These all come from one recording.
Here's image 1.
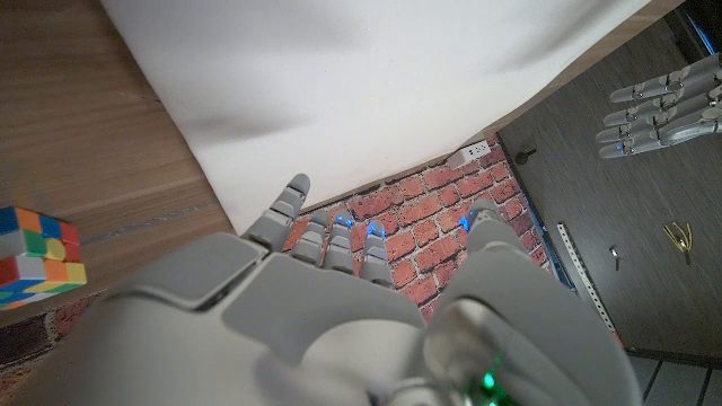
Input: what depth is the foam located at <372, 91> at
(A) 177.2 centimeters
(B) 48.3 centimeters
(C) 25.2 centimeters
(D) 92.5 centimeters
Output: C
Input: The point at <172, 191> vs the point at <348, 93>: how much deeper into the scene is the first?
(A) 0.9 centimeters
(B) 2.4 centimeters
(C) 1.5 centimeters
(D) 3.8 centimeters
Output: D
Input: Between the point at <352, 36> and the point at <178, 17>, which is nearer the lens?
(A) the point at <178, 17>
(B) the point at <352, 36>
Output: A
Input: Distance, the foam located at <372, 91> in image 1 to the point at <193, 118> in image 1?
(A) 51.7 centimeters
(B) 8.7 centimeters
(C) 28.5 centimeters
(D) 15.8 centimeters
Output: D
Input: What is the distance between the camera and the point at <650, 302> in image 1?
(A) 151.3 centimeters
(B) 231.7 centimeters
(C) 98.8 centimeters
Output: A
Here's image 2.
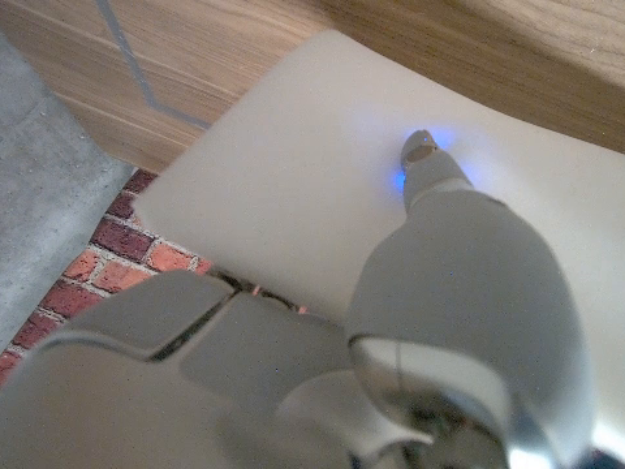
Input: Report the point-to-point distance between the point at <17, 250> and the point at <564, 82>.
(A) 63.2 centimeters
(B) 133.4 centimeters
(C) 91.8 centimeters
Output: C
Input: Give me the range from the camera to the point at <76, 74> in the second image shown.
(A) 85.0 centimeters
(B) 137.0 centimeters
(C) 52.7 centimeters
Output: C
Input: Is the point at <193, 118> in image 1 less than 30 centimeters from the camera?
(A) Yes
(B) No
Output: A
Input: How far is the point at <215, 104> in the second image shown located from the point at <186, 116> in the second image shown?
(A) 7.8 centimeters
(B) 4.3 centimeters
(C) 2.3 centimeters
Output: A
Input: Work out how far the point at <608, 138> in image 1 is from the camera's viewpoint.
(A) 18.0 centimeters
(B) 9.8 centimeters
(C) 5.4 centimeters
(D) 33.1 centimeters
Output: D
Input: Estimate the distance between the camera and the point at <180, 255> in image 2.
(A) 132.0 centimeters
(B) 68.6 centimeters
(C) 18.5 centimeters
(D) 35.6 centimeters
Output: B
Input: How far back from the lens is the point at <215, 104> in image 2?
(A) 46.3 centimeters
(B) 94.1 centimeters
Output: A
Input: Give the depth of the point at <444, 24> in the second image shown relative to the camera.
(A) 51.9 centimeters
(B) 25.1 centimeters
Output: B
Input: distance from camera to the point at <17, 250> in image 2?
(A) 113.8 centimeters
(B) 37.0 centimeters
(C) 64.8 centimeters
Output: C
